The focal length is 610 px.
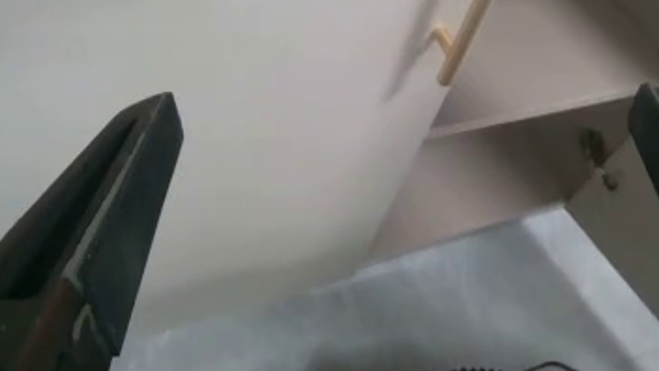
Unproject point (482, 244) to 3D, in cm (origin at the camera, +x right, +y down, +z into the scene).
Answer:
(26.4, 10.0, 104.1)

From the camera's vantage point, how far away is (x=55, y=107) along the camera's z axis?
14.20 inches

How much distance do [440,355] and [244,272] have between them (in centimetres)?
39.0

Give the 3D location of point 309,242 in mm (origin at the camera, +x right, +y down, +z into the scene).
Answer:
(-20, 61, 676)

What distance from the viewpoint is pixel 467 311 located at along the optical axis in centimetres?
97.2

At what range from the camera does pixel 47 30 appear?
30.8 cm

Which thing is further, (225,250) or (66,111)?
(225,250)

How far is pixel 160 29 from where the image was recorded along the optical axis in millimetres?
331

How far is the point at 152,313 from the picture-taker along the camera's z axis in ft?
2.27

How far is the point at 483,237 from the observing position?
104.8cm

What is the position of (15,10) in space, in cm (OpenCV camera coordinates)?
(-14.8, -8.3, 28.9)

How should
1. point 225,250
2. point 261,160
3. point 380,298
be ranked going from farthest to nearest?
1. point 380,298
2. point 225,250
3. point 261,160

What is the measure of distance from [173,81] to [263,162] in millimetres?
136

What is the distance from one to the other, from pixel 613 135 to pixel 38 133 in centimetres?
72.4

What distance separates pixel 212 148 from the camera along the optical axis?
1.492ft

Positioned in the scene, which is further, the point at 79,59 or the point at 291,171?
the point at 291,171

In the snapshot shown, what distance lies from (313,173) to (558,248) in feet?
2.23

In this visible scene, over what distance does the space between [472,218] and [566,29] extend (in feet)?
0.99

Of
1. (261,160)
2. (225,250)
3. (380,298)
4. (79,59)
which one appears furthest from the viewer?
(380,298)

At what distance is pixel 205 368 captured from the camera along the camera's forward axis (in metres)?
0.86

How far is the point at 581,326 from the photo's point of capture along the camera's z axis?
0.99 m

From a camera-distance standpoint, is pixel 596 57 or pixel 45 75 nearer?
pixel 45 75

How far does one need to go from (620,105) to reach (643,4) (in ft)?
0.45
